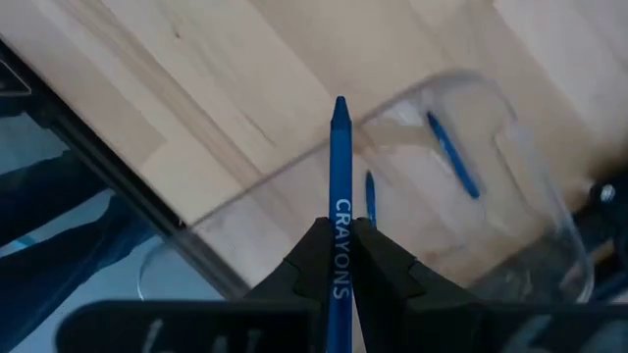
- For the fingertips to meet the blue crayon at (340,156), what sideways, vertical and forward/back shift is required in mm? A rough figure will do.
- left: 3 mm / up: 25 mm / forward: 5 mm
